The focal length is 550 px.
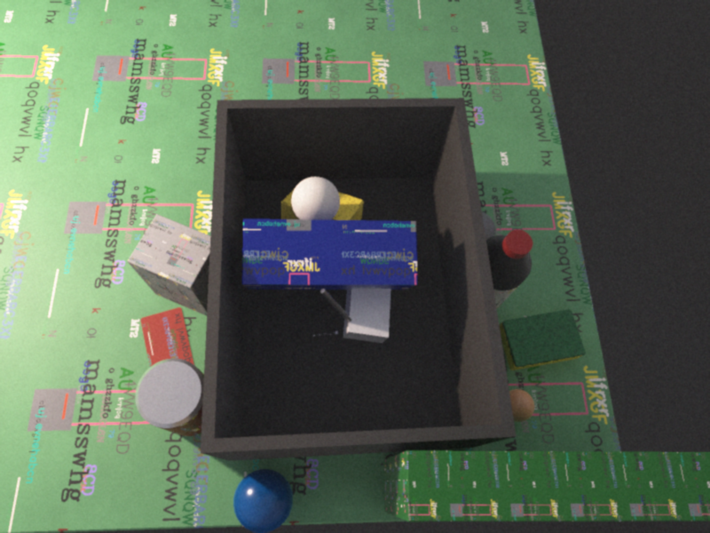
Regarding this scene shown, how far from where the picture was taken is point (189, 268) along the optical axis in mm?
632

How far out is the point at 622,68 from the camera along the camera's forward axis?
1789 mm

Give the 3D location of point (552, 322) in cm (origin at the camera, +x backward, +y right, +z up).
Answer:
(-72.9, 26.1, -7.3)

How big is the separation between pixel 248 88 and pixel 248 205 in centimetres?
21.1

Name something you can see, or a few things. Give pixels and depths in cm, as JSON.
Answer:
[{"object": "ball", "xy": [315, 199], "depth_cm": 62.3}, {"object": "box", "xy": [328, 254], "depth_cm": 61.0}, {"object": "card", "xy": [166, 337], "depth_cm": 71.9}]

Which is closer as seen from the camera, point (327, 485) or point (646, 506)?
point (646, 506)

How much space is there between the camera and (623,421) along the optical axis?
1.37 meters

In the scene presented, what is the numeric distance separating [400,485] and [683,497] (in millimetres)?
251

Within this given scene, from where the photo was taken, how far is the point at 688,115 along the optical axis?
5.684 ft

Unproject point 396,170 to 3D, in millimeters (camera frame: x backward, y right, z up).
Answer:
(-804, 60, 141)

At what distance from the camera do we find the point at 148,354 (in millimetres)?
710

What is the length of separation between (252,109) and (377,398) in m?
0.39

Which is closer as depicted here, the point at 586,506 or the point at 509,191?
the point at 586,506

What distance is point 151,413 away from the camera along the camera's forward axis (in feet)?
1.90

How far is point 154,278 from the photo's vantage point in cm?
65.3

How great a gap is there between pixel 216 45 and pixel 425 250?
48.5cm

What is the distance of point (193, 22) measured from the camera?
91.7 cm

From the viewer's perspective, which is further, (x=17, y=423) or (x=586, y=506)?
(x=17, y=423)
